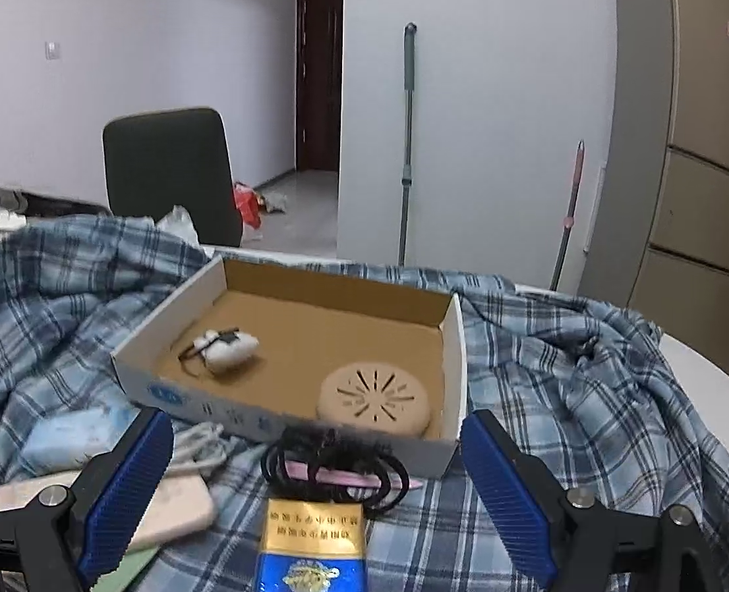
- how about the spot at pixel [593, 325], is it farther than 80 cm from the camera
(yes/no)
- No.
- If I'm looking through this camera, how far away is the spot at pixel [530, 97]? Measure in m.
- About 1.150 m.
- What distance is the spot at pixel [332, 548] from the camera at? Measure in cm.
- About 17.3 cm.
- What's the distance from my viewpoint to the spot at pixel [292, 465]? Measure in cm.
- About 22.4 cm.
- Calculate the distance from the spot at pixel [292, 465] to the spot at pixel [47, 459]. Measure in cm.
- About 15.8 cm.
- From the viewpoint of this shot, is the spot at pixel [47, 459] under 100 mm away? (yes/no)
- No.
